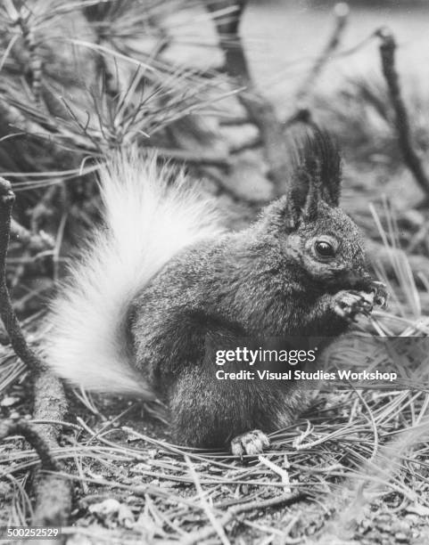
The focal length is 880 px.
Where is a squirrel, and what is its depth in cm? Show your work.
Pixel: (207, 294)
Edge pixels: (49, 363), (357, 227)
Span in pixels = sqrt((357 - 49)^2 + (363 - 227)^2) = 337 px
Physical span ≈ 19.5 cm
Distance = focal length * physical span / span in pixels = 880 * 19.5 / 337 = 50.9 cm
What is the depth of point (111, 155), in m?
0.562
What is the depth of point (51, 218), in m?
0.640
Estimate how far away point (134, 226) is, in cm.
53.6
